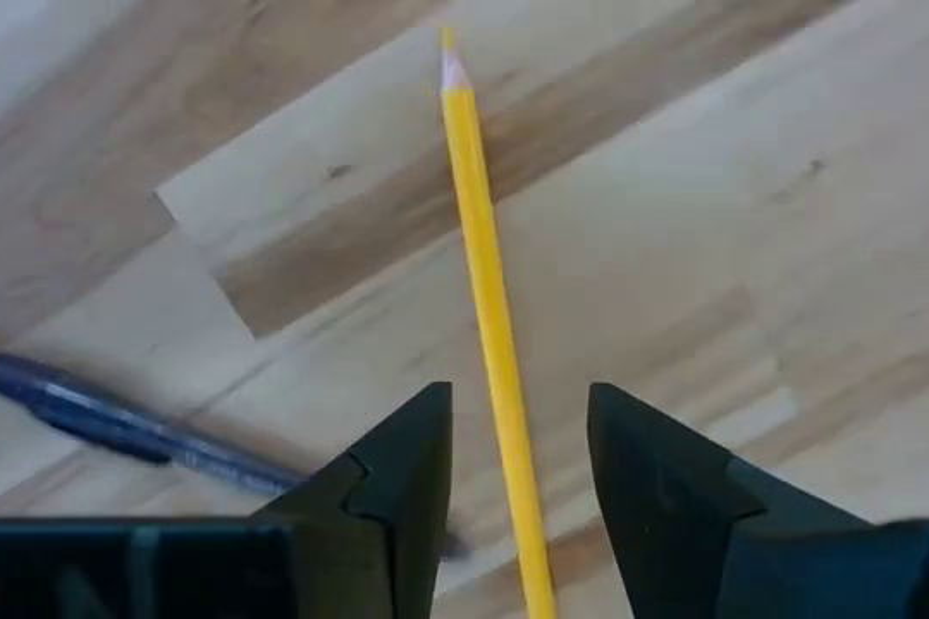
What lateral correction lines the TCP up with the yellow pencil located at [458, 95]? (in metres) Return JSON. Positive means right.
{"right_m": -0.015}

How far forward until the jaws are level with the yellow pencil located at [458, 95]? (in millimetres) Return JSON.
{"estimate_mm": 40}

